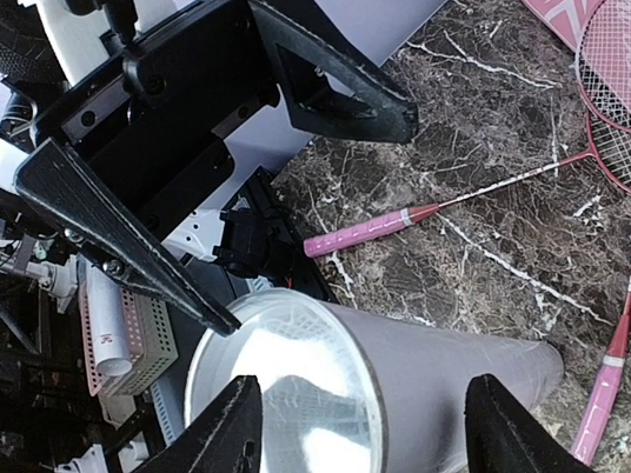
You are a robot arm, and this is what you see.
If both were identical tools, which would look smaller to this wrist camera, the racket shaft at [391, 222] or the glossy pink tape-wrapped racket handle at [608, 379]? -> The racket shaft.
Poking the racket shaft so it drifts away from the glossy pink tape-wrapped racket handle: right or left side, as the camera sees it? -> Right.
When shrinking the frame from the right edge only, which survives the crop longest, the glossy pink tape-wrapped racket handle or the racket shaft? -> The racket shaft.
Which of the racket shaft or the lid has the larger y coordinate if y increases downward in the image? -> The lid.
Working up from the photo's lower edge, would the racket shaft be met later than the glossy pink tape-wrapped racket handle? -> Yes.
